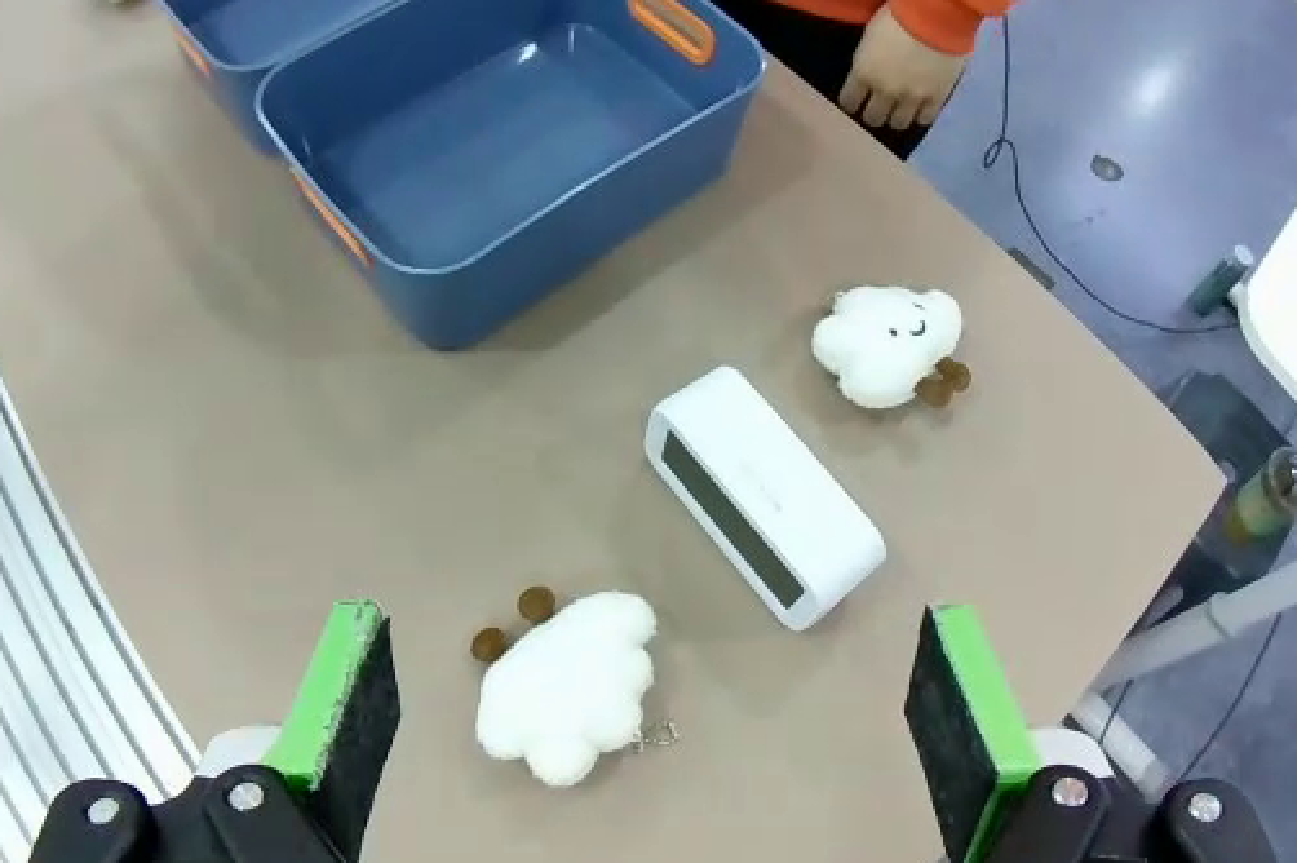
Operator: A person stands opposite the camera, facing it. Is 'reach right from the clock near 763,497' the right advice for getting the cloud-shaped plush near 561,698?
Robot: yes
Operator: Which half of the frame is the worse place to drop a tool that must not touch the plush toy near 884,342, right or left?
Robot: right
